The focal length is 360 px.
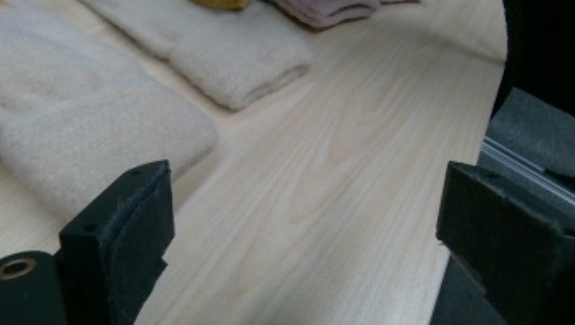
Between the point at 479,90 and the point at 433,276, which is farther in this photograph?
the point at 479,90

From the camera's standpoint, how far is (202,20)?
8.27 inches

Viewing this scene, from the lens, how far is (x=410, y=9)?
324mm

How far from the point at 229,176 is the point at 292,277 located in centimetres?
5.3

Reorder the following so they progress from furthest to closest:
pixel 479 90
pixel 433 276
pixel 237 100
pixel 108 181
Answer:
pixel 479 90
pixel 237 100
pixel 433 276
pixel 108 181

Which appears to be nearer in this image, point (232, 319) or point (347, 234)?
point (232, 319)

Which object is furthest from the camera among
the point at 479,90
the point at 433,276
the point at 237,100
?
the point at 479,90

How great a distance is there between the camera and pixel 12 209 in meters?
0.131

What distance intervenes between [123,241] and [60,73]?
11.9 centimetres

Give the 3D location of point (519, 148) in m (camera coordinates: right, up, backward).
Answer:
(0.797, 0.048, -1.257)

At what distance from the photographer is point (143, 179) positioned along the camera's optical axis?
0.262 ft

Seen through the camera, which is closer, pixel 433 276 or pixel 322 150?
pixel 433 276

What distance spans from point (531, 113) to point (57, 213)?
163.6 centimetres

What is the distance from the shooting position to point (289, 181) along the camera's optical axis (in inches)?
6.76

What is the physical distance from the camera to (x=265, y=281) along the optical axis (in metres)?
0.139

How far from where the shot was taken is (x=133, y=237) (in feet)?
0.235

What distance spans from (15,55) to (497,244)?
0.605ft

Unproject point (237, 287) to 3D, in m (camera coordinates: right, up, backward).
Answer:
(-0.019, -0.047, -0.135)

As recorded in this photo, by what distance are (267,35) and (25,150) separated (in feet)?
0.478

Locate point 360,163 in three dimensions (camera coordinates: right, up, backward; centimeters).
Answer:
(3.8, 0.0, -19.0)

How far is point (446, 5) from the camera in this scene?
0.348 m

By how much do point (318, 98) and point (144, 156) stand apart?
0.113 metres

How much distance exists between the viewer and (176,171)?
14.4cm
